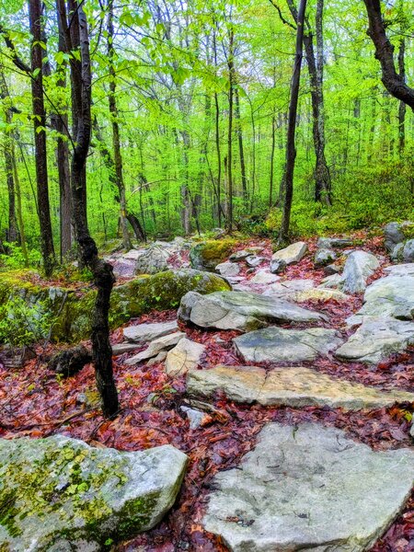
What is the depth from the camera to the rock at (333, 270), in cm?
746.5
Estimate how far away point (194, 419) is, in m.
3.104
